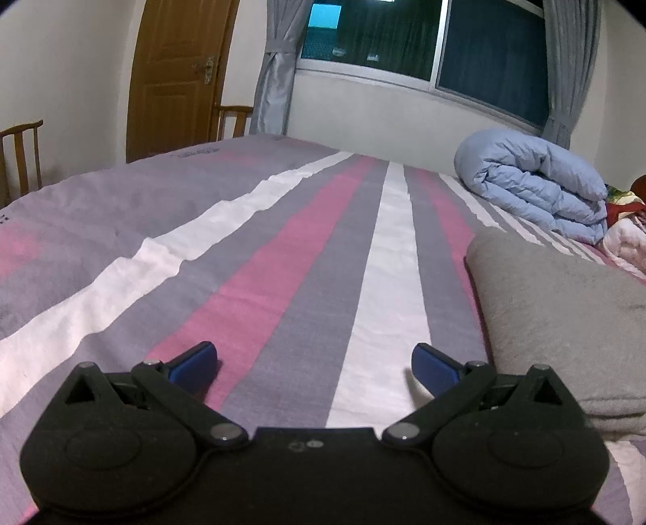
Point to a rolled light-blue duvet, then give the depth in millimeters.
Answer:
(537,186), 688 millimeters

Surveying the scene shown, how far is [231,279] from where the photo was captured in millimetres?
226

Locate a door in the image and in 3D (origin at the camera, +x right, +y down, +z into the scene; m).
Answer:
(177, 72), at (-0.909, -1.312, 1.472)

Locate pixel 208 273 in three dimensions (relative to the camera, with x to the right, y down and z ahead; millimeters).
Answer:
(-86, -1, 229)

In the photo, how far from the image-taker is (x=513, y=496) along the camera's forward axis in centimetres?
3.5

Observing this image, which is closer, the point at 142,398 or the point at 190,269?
the point at 142,398

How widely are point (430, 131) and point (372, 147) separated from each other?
13.80 inches

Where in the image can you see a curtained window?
(403,36)

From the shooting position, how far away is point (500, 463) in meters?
0.043

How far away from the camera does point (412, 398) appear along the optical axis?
0.484 feet

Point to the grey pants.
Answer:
[565, 315]

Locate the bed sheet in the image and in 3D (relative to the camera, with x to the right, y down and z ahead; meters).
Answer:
(282, 263), at (-0.031, -0.010, 0.262)

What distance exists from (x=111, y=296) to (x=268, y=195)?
0.954 feet

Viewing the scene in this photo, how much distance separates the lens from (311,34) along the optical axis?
53.42 inches

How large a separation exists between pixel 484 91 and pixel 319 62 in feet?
3.207

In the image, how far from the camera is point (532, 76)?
1.175 m

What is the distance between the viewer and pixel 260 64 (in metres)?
1.408

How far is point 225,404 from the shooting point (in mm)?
128

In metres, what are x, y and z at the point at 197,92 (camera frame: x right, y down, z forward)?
(-0.752, -1.141, 1.524)

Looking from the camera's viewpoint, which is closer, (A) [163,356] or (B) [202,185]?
(A) [163,356]

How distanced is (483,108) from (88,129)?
252.2 centimetres

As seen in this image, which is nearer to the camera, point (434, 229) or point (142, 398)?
point (142, 398)
